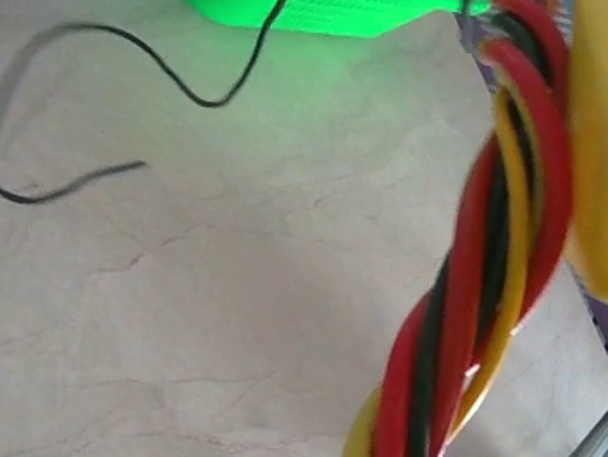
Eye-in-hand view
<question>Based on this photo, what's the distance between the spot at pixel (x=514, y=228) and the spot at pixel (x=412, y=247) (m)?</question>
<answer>0.417 m</answer>
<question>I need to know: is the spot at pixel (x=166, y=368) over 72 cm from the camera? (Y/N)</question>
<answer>N</answer>
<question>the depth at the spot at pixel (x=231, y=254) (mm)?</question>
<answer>364 mm</answer>
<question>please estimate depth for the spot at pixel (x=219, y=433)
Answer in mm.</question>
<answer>315 mm</answer>
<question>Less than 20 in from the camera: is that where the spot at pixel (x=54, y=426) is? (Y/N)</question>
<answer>Y</answer>
